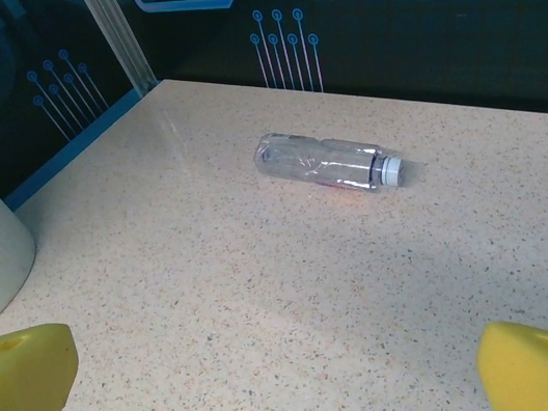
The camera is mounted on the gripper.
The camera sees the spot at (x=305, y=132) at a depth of 24 inches.
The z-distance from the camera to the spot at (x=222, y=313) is 17 inches.
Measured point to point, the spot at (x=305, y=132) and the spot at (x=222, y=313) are 12 inches apart.
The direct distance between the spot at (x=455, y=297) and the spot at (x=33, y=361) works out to 14 inches.
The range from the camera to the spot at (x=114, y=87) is 33 inches.
